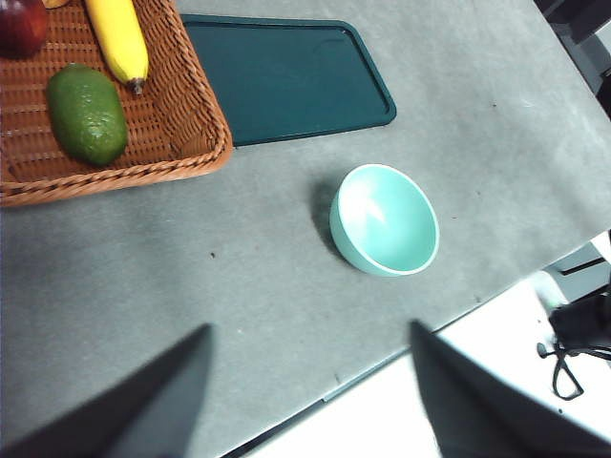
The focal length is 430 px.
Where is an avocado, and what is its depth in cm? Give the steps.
Position in the image: (88, 118)
Opposite edges: (73, 63), (99, 165)
Span in pixels = sqrt((99 - 73)^2 + (165 - 63)^2) = 105 px
True span: about 8.2 cm
Distance = focal length * true span / span in pixels = 430 * 8.2 / 105 = 33.6 cm
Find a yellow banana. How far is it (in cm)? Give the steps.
Position in the image: (113, 18)
Opposite edges: (102, 50), (142, 37)
Span in pixels = sqrt((142 - 102)^2 + (50 - 37)^2) = 42 px
True span: about 3.6 cm
Distance = focal length * true span / span in pixels = 430 * 3.6 / 42 = 36.9 cm
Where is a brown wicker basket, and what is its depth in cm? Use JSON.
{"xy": [179, 131], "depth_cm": 39.6}
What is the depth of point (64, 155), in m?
0.352
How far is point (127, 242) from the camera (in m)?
0.358
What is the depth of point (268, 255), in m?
0.414
